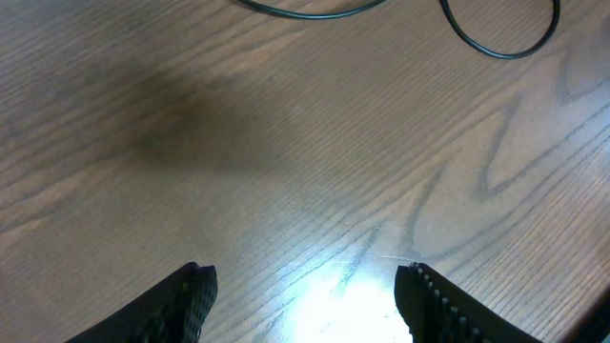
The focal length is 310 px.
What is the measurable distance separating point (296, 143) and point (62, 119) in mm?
196

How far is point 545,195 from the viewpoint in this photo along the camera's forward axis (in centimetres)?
30.5

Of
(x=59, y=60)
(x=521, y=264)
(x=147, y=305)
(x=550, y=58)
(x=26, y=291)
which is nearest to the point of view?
(x=147, y=305)

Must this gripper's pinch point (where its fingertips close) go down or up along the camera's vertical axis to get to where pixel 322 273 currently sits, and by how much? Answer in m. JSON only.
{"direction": "down", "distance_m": 0.055}

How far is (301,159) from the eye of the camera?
27.7 cm

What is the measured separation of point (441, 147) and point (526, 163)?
0.092 metres

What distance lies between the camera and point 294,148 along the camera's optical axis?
0.278m

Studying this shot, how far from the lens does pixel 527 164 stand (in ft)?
1.006

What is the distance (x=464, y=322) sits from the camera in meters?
0.064

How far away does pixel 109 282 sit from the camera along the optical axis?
0.805 feet

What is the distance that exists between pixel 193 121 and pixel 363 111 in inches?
6.03

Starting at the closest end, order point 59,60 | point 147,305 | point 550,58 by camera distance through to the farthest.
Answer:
point 147,305, point 59,60, point 550,58

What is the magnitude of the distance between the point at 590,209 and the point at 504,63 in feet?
0.562

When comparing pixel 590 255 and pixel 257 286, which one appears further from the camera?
pixel 590 255

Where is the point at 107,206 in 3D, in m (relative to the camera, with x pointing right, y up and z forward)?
(-0.164, -0.028, 0.252)

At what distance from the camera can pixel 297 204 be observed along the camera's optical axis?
27.3 cm

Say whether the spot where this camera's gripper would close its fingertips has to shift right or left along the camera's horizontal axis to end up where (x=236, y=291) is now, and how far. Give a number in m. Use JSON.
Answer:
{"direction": "left", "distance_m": 0.058}

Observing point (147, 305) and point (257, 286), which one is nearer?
point (147, 305)

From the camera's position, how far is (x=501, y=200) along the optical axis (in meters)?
0.299

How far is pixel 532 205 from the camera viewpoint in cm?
30.2

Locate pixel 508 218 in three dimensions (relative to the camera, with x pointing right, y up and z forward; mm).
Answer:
(195, -45, 298)

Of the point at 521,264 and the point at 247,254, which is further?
the point at 521,264

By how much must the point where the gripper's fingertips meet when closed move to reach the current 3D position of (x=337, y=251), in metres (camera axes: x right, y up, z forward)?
(0.028, -0.036, 0.177)

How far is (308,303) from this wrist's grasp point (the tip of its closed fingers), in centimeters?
18.7

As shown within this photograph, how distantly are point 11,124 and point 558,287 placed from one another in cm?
50.8

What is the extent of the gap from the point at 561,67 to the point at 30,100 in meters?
0.506

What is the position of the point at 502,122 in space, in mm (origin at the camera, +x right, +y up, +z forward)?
(196, 50, 308)
